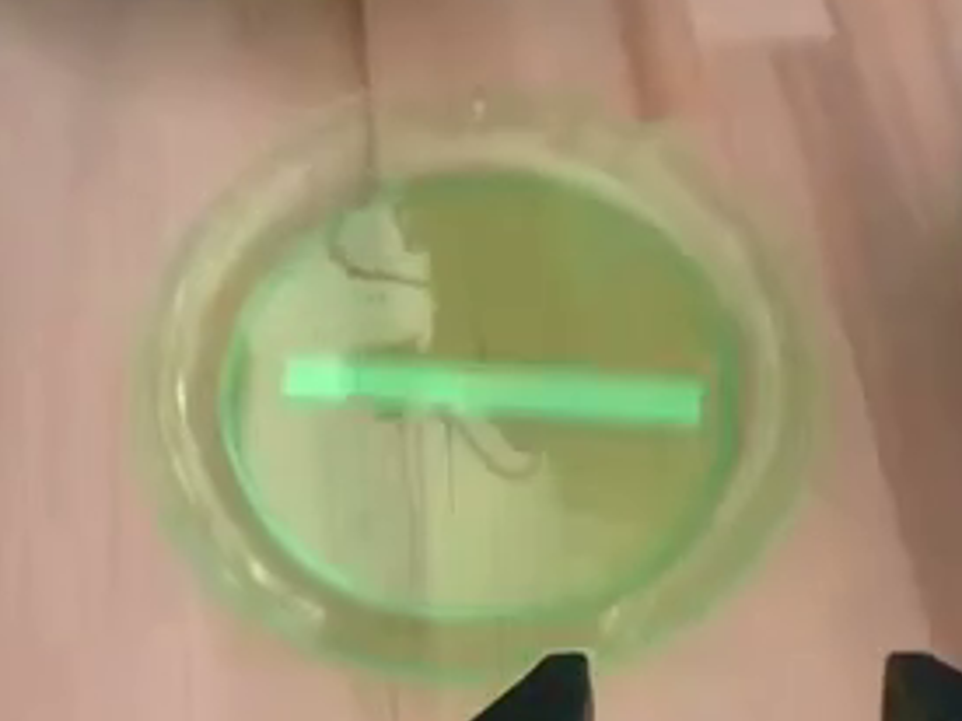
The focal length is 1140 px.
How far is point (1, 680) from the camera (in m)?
0.231
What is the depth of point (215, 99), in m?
0.295
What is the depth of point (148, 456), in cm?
25.4
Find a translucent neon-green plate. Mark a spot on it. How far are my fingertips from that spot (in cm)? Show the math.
Where the fingertips would meet: at (758, 696), depth ≈ 10.9 cm
Translucent neon-green plate: at (470, 386), depth ≈ 26.8 cm
Ahead = object depth - fingertip depth = 26.8 - 10.9 = 15.9 cm
Right of the fingertips ≈ -5.2 cm
Down from the fingertips ≈ -4.6 cm
Total distance = sqrt(ahead^2 + right^2 + down^2) = sqrt(15.9^2 + (-5.2)^2 + (-4.6)^2) = 17.3 cm
